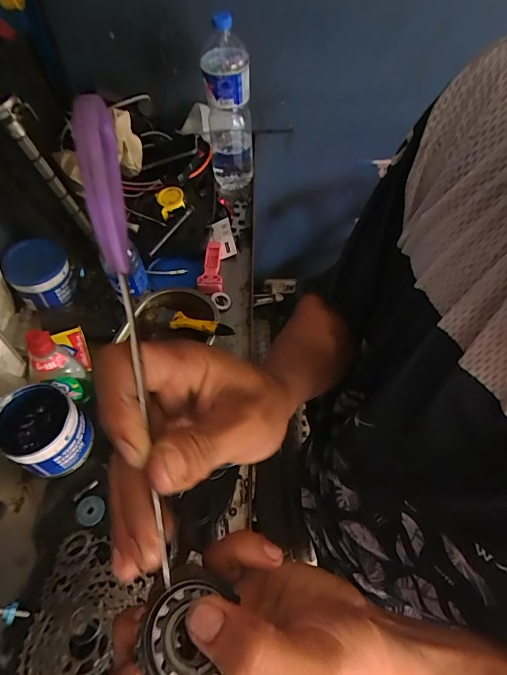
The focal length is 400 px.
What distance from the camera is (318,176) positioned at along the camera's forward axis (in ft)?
3.551

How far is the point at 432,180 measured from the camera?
0.266 metres

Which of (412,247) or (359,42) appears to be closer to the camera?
(412,247)

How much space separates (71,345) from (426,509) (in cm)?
58.5

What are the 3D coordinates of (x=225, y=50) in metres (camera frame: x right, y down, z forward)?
(-0.052, -0.513, 0.732)

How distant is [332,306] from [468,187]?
0.552 ft

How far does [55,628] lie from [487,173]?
1.904ft

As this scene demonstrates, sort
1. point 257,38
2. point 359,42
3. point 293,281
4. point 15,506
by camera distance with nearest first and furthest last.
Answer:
point 15,506, point 257,38, point 359,42, point 293,281

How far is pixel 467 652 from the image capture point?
23.0 centimetres

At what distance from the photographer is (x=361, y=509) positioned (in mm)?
366

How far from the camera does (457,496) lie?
25.2cm

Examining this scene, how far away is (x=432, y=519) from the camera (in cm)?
28.0

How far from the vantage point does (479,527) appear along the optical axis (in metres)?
0.242

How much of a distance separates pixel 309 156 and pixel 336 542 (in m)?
0.906

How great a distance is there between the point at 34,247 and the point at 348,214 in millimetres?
848

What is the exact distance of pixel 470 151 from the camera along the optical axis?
24.0 cm

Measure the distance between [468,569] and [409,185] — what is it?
0.258 m

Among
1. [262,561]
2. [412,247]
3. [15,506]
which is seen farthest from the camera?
[15,506]

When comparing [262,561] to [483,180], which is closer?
[262,561]

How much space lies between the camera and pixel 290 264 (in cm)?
138.3

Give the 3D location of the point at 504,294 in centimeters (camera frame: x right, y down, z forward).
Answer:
(12.7, -2.1, 20.8)

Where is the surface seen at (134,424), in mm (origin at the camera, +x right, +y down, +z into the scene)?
(-48, 35, 157)

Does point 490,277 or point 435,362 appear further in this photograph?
point 435,362
